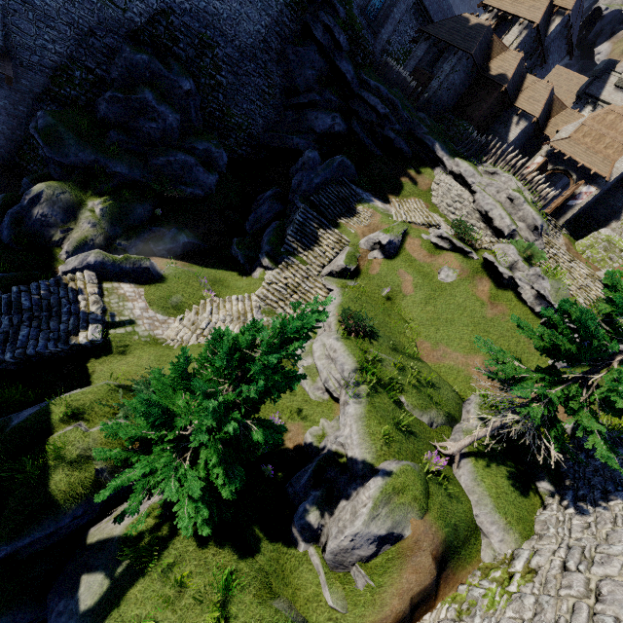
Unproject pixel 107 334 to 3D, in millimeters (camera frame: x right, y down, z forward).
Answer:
(-8424, 945, 12867)

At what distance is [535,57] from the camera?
3306 centimetres

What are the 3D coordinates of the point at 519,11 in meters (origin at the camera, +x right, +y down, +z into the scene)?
(20.22, -29.22, 30.31)

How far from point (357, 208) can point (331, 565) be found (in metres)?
21.1

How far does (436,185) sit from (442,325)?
1519 centimetres

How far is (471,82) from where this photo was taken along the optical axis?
30.4 m

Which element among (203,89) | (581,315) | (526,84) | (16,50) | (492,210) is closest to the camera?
(581,315)

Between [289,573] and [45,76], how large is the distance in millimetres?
27109

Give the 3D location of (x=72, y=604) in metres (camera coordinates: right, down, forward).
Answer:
(-5.46, 6.70, 7.11)

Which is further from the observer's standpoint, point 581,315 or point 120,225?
point 120,225

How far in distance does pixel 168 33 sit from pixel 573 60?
87802 millimetres

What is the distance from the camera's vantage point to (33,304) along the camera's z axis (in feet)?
42.0

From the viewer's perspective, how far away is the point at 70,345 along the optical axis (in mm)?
11930

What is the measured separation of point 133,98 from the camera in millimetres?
17984

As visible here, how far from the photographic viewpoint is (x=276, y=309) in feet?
56.1

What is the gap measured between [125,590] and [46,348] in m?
8.81

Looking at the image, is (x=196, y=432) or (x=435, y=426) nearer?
(x=196, y=432)

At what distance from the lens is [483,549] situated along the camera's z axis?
8.79 metres

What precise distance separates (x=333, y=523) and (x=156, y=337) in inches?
406

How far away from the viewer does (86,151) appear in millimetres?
17406

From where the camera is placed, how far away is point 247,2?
65.7ft

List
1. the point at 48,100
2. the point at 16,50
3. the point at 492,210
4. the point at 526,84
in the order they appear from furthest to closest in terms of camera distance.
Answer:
the point at 526,84 > the point at 492,210 > the point at 48,100 > the point at 16,50
